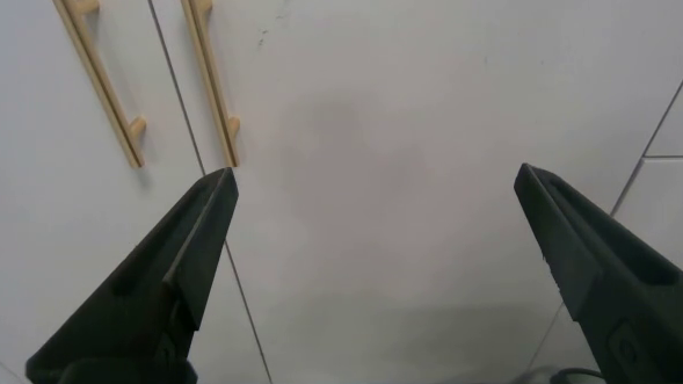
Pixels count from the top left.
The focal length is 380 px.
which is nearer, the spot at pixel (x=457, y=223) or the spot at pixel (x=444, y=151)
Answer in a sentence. It's the spot at pixel (x=444, y=151).
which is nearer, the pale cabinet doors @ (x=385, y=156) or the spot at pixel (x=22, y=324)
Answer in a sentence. It's the pale cabinet doors @ (x=385, y=156).
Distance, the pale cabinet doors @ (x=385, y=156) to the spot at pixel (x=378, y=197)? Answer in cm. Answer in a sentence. It comes to 4.6 cm.
